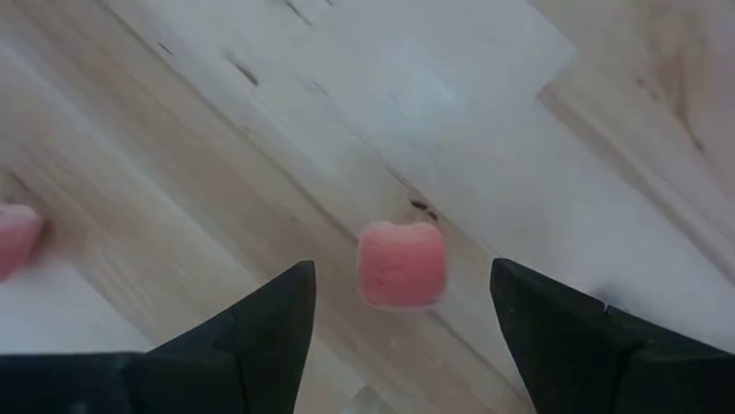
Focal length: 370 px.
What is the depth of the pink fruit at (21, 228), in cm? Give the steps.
Real span ~ 2.1 cm
Edges: (21, 205), (21, 266)
Span in pixels = 266 - 205 = 61 px
Distance from the camera = focal length * real span / span in pixels = 370 * 2.1 / 61 = 12.7 cm
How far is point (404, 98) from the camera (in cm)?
12.5
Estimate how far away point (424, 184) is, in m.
0.126
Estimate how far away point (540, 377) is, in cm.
8.2
